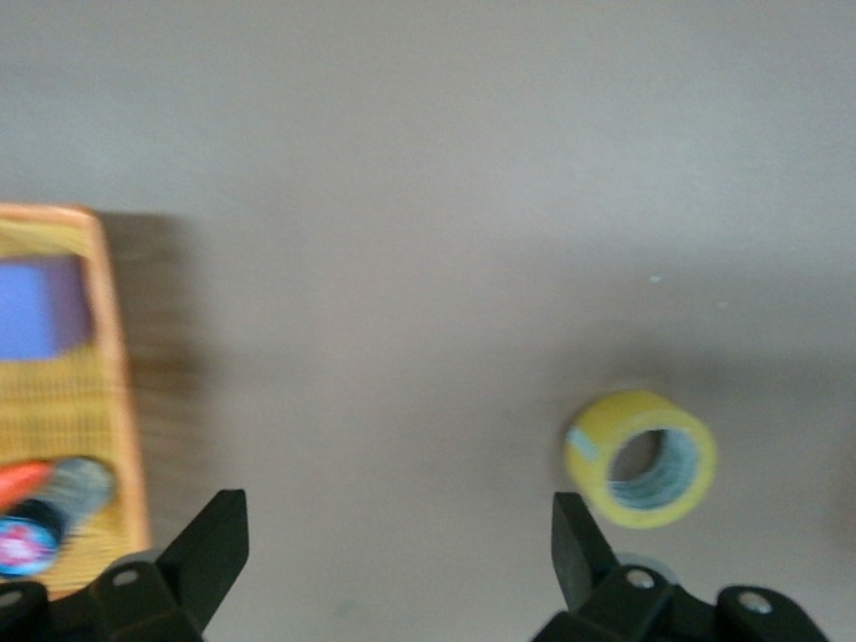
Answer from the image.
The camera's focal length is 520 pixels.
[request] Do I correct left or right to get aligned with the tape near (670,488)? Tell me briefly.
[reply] Right!
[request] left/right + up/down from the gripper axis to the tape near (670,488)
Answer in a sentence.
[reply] Go 21.2 cm right and 9.9 cm down.
